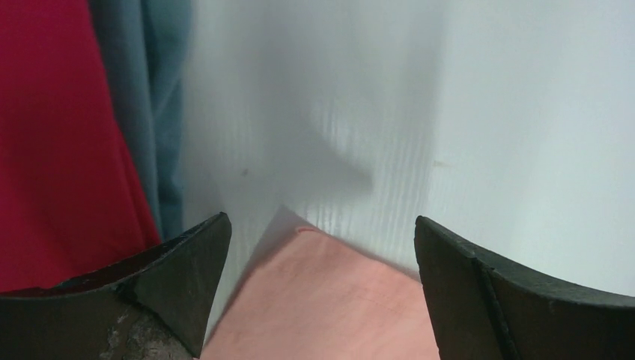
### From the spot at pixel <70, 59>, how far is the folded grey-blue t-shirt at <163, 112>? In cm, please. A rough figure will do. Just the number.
3

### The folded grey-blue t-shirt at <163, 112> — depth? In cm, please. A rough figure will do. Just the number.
13

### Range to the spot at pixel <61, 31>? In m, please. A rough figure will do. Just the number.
0.10

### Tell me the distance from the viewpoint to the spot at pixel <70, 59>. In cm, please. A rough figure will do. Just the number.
10

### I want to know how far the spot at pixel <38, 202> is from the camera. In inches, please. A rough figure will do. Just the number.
4

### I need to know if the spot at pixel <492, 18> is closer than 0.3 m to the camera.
Yes

